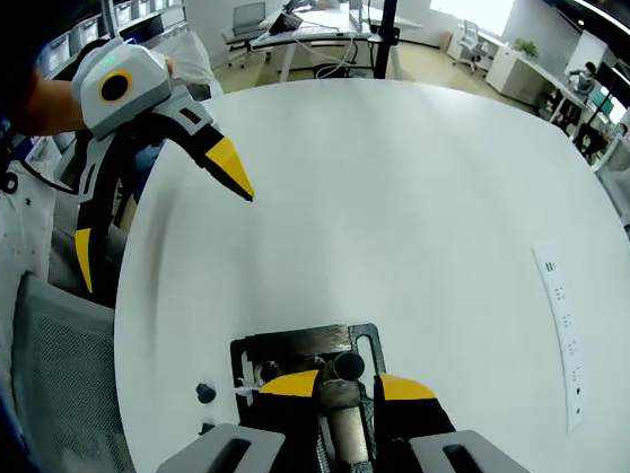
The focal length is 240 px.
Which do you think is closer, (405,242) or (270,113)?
(405,242)

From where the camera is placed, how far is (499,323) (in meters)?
0.19

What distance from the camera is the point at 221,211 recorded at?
0.924ft

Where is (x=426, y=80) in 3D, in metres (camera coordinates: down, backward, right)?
(-1.973, -2.254, 1.288)

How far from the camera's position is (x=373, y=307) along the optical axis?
216mm

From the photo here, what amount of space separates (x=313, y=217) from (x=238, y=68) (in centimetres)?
325.3

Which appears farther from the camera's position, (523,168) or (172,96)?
(523,168)

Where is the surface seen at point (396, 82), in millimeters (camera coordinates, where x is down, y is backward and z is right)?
(-376, -464, 183)

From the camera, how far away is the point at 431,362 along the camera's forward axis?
0.18 meters

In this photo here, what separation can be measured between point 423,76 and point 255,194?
320.6 cm

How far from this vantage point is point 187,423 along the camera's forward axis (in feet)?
0.53

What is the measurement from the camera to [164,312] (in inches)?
8.70

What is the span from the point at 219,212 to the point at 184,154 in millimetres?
171

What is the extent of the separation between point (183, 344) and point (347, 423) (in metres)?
0.18

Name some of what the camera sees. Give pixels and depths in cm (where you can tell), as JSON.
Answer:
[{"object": "white power strip", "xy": [562, 334]}, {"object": "dark rubber stopper", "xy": [348, 364], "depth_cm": 13.6}, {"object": "dark grey vise", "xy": [299, 343], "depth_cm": 16.3}]

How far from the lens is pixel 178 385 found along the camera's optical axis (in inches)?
7.16

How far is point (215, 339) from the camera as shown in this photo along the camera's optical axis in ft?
0.68

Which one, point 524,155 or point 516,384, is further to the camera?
point 524,155
